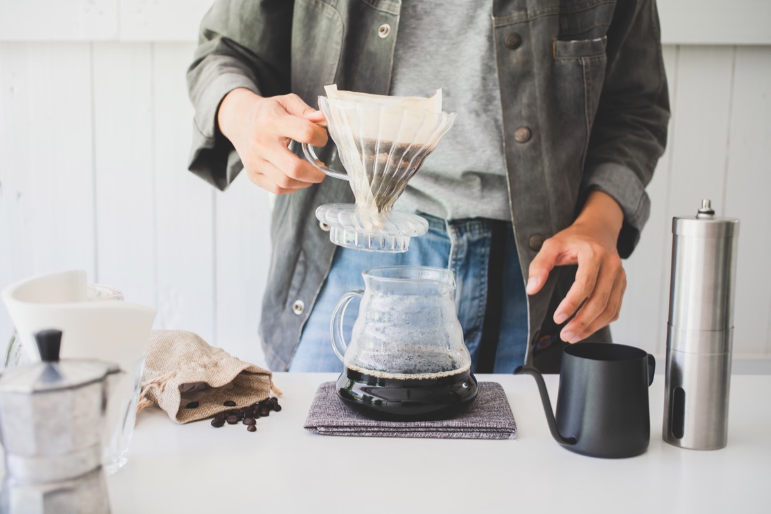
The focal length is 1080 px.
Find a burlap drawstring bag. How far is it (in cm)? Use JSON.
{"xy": [198, 378], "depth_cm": 87.4}
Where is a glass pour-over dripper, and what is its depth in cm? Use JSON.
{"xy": [378, 164], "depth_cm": 84.7}
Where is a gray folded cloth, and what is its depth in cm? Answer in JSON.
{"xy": [458, 427], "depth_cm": 82.9}
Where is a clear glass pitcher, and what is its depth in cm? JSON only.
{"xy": [404, 346], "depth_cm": 84.1}
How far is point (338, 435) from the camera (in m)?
0.829
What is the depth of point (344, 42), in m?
1.085
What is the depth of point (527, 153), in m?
1.087
